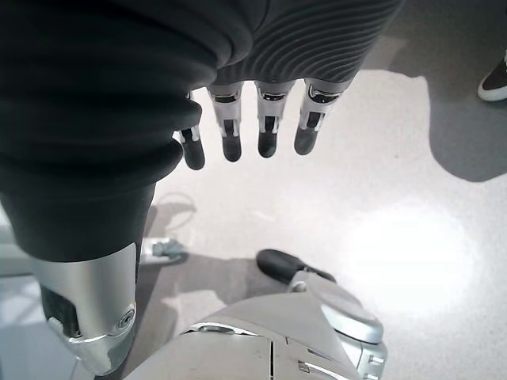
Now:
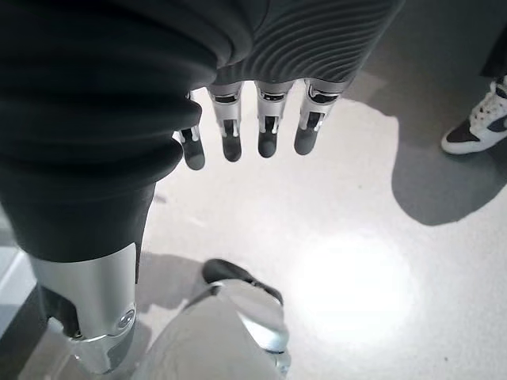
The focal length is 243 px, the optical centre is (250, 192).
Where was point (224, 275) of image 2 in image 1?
[277, 264]
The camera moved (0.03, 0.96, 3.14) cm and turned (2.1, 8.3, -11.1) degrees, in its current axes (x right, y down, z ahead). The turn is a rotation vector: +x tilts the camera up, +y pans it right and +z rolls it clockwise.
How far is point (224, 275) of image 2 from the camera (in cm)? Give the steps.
In image 1: (277, 264)
Lens distortion: small
Without the rotation = (277, 264) rotated by (-2.1, -8.3, 11.1) degrees = (227, 274)
Disparity in x = 227 - 224 = 3 px, too small to triangulate
Depth: about 53.9 cm
